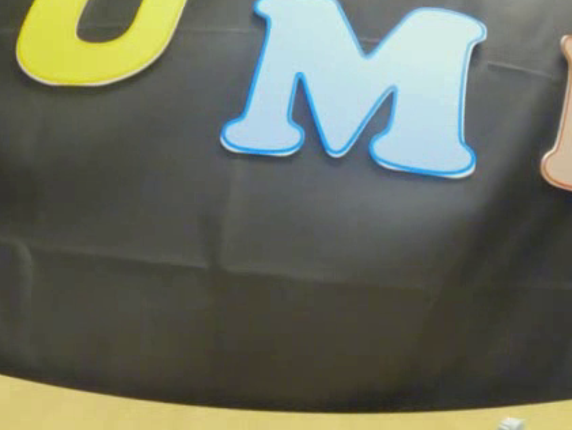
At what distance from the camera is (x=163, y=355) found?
2.256 ft

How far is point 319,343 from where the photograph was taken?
695 millimetres

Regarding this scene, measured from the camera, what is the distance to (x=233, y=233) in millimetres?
689

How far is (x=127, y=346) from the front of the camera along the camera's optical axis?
68.6 cm

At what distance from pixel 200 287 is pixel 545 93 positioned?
74.6 centimetres

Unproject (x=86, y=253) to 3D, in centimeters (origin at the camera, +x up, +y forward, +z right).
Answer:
(-6.2, 68.3, -34.2)

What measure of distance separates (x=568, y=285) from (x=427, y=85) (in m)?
0.511

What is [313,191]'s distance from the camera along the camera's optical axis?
0.690m

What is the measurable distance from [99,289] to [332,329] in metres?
0.404

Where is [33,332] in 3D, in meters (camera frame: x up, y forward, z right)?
(-0.218, 0.679, -0.480)

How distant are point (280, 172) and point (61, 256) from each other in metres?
0.409

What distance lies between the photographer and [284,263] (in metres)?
0.691

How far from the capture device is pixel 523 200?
698mm

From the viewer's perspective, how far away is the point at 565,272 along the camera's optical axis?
0.701 metres

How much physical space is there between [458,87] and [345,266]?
15.94 inches

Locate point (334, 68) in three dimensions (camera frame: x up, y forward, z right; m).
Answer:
(0.280, 0.692, 0.071)

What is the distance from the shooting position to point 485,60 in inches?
27.50

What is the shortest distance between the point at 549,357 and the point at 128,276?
813 millimetres
